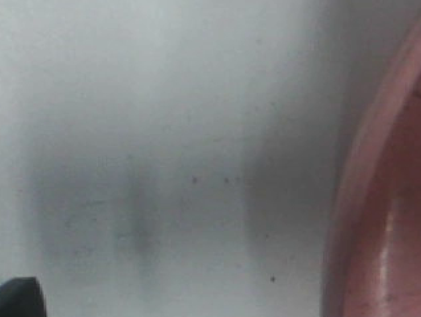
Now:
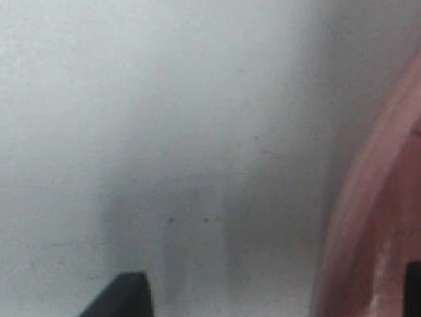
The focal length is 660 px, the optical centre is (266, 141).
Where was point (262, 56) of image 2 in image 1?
[277, 27]
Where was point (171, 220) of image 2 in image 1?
[194, 181]
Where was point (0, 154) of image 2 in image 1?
[39, 119]
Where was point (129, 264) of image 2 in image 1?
[155, 222]
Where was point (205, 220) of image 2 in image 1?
[226, 181]
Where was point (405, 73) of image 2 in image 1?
[409, 42]
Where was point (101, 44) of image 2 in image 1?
[130, 16]
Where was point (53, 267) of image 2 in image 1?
[87, 225]
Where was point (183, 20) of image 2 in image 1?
out of view
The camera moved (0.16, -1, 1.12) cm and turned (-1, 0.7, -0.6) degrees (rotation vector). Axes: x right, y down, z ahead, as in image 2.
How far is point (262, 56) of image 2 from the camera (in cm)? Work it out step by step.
Match in image 1: (277, 27)
Lens distortion: small
Without the rotation = (277, 27) rotated by (1, -0.7, 0.6) degrees = (270, 15)
Disparity in y = 15 − 56 = -41 px
Pixels from centre = 15 − 141 = -126 px
Depth = (focal length × move down − pixels from centre × move ahead) ÷ disparity = (660 × (-1) − (-126) × 1.12) ÷ (-41) = (-660 − (-141.12)) ÷ (-41) = -518.88 ÷ (-41) = 12.7 cm
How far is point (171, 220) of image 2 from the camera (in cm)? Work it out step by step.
Match in image 1: (194, 181)
Lens distortion: small
Without the rotation = (194, 181) rotated by (1, -0.7, 0.6) degrees = (186, 169)
Disparity in y = 169 − 220 = -51 px
Pixels from centre = 169 − 141 = 28 px
Depth = (focal length × move down − pixels from centre × move ahead) ÷ disparity = (660 × (-1) − 28 × 1.12) ÷ (-51) = (-660 − 31.36) ÷ (-51) = -691.36 ÷ (-51) = 13.6 cm
